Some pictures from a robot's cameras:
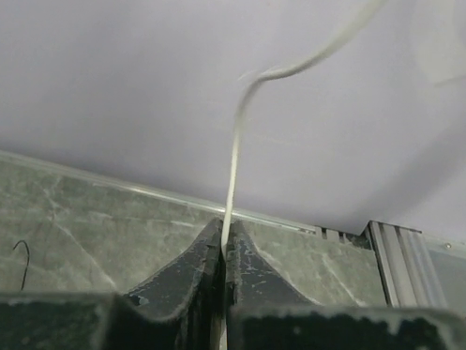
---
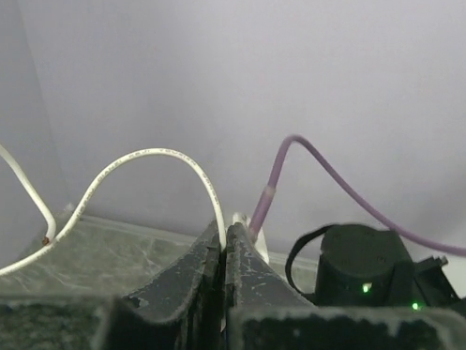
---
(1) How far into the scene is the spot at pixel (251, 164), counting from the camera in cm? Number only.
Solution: 72.6
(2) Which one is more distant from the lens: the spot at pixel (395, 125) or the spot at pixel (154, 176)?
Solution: spot at pixel (154, 176)
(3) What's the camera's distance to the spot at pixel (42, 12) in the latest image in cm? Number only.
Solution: 65.5
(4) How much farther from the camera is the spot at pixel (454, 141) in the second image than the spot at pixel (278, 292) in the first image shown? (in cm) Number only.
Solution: 53.1
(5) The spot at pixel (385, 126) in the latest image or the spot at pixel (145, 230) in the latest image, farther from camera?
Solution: spot at pixel (145, 230) in the latest image
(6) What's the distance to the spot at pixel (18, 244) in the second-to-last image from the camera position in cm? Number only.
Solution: 48.2
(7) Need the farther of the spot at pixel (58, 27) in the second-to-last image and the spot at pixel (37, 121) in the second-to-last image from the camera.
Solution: spot at pixel (37, 121) in the second-to-last image
